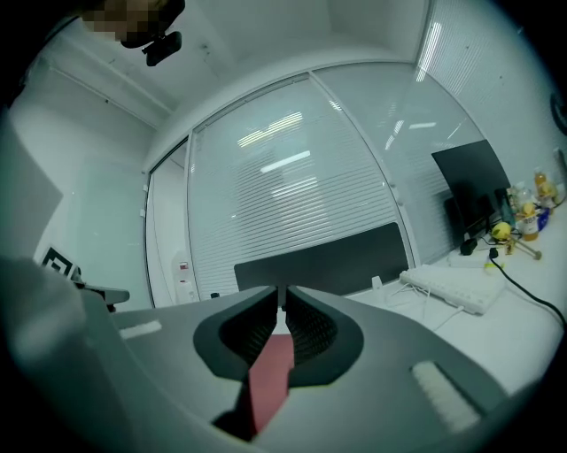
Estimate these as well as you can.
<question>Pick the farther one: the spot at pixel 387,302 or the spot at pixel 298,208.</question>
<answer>the spot at pixel 298,208</answer>
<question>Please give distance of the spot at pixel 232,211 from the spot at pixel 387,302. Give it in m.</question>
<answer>about 0.83 m</answer>
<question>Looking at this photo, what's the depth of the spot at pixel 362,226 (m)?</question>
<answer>about 0.54 m</answer>
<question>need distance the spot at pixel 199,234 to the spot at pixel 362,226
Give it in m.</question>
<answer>about 0.95 m</answer>
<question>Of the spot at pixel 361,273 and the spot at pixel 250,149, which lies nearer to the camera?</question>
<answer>the spot at pixel 361,273</answer>
